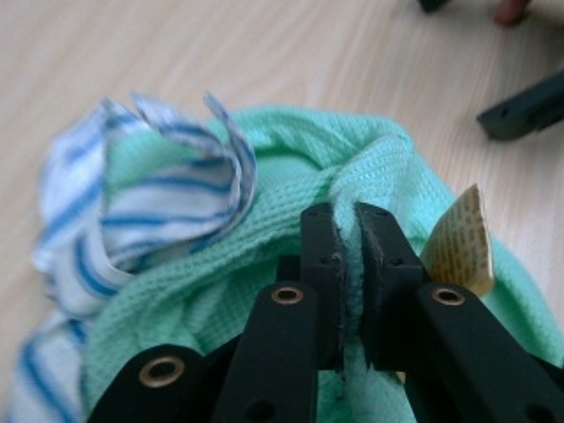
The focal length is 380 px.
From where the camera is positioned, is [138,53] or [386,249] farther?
[138,53]

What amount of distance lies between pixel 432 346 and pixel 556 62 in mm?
221

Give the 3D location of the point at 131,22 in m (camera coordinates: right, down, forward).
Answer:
(-0.079, -0.100, 0.208)

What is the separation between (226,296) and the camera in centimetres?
11.8

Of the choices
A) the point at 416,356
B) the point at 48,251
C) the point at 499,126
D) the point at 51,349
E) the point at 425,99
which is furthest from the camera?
the point at 425,99

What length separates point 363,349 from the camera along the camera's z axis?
8.7cm

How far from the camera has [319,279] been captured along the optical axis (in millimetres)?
77

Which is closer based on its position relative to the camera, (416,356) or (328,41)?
(416,356)

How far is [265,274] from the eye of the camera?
11.8 centimetres

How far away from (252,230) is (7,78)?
0.518 feet

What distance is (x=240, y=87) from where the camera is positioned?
0.618 ft

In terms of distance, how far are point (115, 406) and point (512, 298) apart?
4.30 inches

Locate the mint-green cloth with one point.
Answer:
(307, 177)

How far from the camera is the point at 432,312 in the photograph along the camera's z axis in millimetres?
64

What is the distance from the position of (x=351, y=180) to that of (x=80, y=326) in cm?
8.9

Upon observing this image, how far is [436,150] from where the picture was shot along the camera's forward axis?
173 millimetres

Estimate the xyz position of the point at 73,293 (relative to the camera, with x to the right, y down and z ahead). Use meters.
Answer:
(-0.057, 0.022, 0.108)

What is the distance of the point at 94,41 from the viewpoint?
0.657 feet
